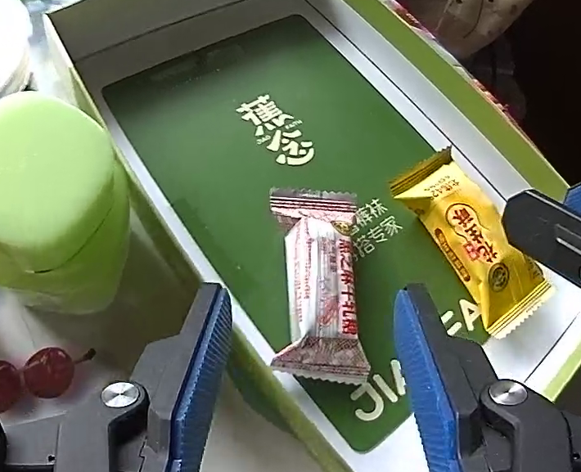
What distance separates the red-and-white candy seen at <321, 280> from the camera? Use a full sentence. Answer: Looking through the camera, the red-and-white candy seen at <321, 280> is about 0.173m away.
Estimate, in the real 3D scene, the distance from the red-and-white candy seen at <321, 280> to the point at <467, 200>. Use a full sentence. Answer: Between the red-and-white candy seen at <321, 280> and the point at <467, 200>, the distance is 0.072m.
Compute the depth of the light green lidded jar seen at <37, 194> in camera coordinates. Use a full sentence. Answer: The estimated depth of the light green lidded jar seen at <37, 194> from the camera is 0.124m.
